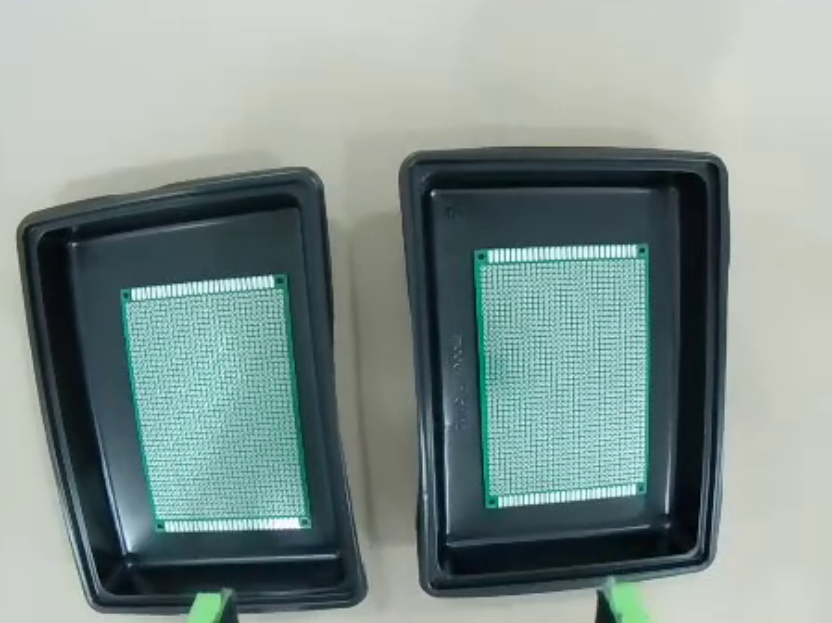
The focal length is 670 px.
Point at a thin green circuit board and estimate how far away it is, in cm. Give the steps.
Position in the image: (562, 310)
Edge pixels: (560, 248), (571, 501)
Apparent span = √((571 - 560)² + (501 - 248)²) = 253 px
Physical span ≈ 11.7 cm
Depth = focal length × physical span / apparent span = 670 × 11.7 / 253 = 31.0 cm
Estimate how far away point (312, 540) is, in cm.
31.1
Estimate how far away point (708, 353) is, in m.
0.268
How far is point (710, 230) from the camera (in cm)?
25.7
